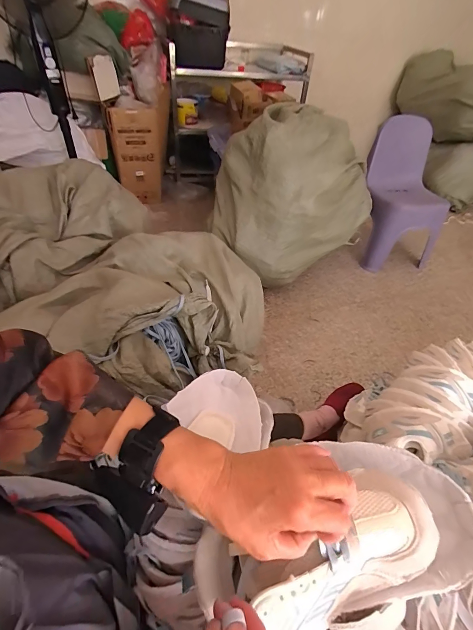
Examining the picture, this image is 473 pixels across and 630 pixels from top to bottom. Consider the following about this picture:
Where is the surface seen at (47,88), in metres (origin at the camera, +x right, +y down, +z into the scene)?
(-0.837, -1.002, 1.396)

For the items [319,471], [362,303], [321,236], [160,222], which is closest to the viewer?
[319,471]

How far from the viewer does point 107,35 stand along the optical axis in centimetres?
109.0

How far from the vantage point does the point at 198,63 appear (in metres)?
1.213

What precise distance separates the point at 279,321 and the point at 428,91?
1.452 m

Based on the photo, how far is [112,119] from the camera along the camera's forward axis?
1.338 metres

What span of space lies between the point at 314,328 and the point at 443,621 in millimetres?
789

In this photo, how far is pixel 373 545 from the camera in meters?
0.288

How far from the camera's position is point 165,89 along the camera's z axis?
123.4cm

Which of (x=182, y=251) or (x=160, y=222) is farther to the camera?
(x=160, y=222)

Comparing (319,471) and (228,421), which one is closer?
(319,471)

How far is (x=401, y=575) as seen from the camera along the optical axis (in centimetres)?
29.3

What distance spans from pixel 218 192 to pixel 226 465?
40.87 inches

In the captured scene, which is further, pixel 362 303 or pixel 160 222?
pixel 160 222

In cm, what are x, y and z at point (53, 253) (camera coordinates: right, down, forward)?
(-47.0, -15.9, 81.3)

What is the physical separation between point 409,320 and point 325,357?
16.76 inches

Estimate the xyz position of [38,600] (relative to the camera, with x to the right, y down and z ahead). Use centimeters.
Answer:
(-17.5, 25.4, 28.0)

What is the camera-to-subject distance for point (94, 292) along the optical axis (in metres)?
0.751

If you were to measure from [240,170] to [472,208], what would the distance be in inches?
66.32

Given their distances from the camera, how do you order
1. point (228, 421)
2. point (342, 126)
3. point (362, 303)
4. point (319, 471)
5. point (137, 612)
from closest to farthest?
point (319, 471)
point (137, 612)
point (228, 421)
point (342, 126)
point (362, 303)

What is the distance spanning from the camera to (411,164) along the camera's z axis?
1.300m

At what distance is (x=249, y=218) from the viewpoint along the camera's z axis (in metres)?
1.073

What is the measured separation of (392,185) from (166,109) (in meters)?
0.984
